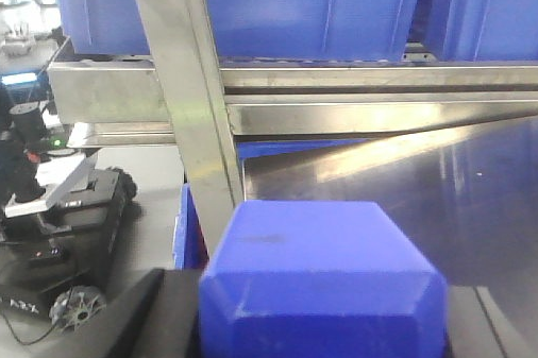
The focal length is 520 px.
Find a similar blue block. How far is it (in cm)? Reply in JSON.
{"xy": [323, 304], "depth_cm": 7.8}
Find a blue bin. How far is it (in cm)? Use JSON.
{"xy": [491, 15], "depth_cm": 66.6}
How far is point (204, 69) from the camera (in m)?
0.553
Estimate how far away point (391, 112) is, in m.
0.647
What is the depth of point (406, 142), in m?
0.645
